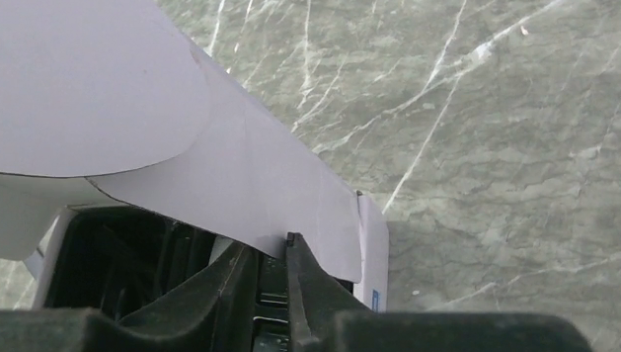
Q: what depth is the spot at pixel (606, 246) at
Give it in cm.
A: The estimated depth of the spot at pixel (606, 246) from the camera is 24.8 centimeters.
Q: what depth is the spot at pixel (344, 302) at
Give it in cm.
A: The estimated depth of the spot at pixel (344, 302) from the camera is 8.6 centimeters.
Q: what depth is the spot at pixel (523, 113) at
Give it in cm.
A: The estimated depth of the spot at pixel (523, 113) from the camera is 29.5 centimeters.
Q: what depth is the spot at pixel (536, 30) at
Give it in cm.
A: The estimated depth of the spot at pixel (536, 30) from the camera is 31.5 centimeters.
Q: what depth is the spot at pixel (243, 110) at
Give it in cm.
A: The estimated depth of the spot at pixel (243, 110) from the camera is 14.7 centimeters.
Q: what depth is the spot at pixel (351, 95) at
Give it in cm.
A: The estimated depth of the spot at pixel (351, 95) from the camera is 35.5 centimeters.
